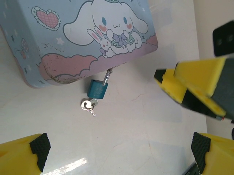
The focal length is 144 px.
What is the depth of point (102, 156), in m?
0.217
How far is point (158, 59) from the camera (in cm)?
36.7
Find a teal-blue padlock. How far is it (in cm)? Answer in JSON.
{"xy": [98, 89], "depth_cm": 19.7}
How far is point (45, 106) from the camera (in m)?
0.168
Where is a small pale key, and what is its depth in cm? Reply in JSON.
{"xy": [87, 105], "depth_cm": 20.6}
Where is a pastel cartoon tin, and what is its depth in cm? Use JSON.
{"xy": [73, 36], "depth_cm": 11.8}
